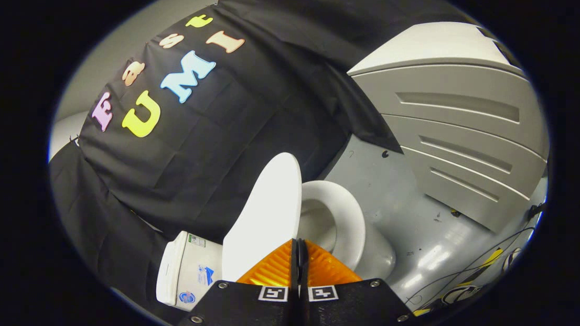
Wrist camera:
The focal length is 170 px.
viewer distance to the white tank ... 308 mm
